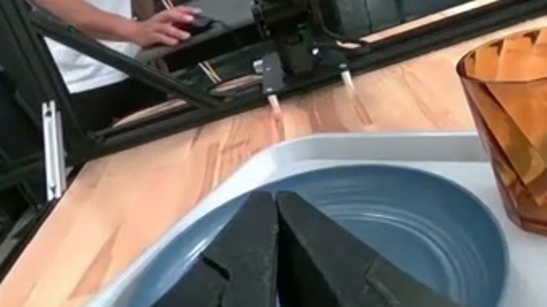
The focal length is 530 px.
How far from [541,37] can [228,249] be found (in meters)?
0.349

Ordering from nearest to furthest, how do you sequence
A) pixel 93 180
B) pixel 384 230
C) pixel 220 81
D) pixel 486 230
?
pixel 486 230
pixel 384 230
pixel 93 180
pixel 220 81

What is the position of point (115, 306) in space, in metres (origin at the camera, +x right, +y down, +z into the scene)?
(-0.126, 0.121, 0.414)

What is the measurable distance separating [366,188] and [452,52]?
37.5cm

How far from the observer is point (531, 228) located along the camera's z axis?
1.188 ft

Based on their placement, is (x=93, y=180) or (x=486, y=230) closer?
(x=486, y=230)

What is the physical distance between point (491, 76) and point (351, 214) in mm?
142

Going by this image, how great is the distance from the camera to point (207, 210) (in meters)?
0.492

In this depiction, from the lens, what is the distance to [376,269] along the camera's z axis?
0.242 ft

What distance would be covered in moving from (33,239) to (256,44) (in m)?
0.668

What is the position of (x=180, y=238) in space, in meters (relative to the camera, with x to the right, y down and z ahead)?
(-0.077, 0.069, 0.427)

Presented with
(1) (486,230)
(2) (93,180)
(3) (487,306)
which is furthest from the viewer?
(2) (93,180)

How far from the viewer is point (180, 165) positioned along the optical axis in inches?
26.38

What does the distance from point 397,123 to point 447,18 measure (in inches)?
12.20

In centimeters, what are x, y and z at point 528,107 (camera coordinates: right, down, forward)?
(14.3, -2.7, 30.9)

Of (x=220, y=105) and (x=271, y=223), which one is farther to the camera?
(x=220, y=105)

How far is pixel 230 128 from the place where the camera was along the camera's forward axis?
28.67 inches

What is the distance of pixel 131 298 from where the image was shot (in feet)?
1.291

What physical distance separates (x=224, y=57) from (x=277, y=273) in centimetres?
107.6

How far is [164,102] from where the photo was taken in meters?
0.899

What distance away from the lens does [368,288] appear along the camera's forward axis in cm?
6.8

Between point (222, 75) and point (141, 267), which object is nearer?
point (141, 267)

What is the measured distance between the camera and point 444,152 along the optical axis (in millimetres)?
475
